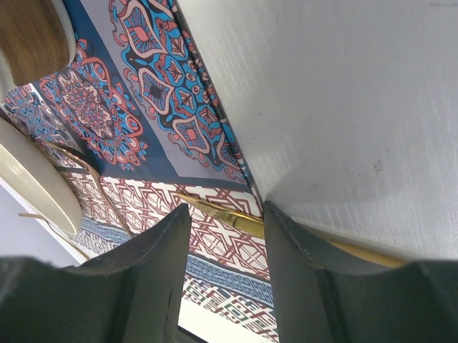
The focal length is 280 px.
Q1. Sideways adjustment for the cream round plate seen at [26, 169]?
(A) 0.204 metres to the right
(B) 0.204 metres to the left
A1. (B) 0.204 metres to the left

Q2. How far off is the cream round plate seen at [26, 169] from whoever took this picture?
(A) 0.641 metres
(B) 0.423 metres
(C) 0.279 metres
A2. (C) 0.279 metres

